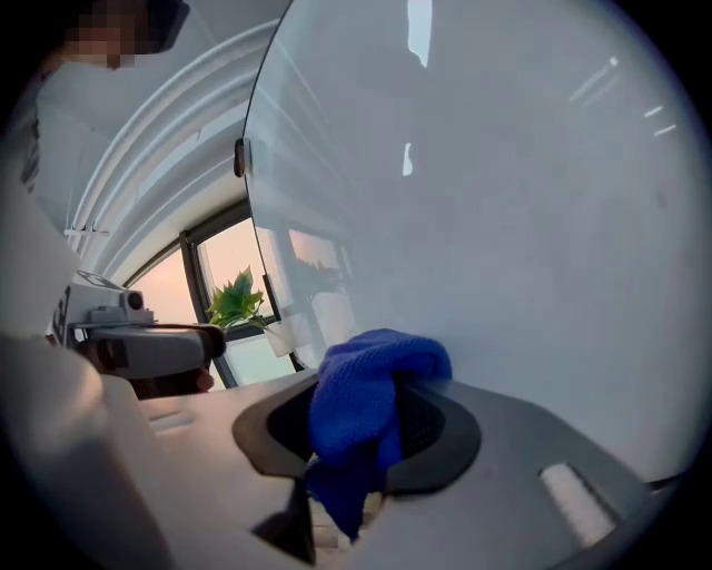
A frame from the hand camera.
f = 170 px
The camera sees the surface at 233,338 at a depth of 1.113 meters.
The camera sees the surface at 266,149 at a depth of 0.294 meters.
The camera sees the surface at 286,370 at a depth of 1.141 meters.
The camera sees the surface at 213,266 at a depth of 1.093 meters.
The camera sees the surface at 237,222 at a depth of 1.058 meters.
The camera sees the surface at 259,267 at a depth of 1.092 meters.
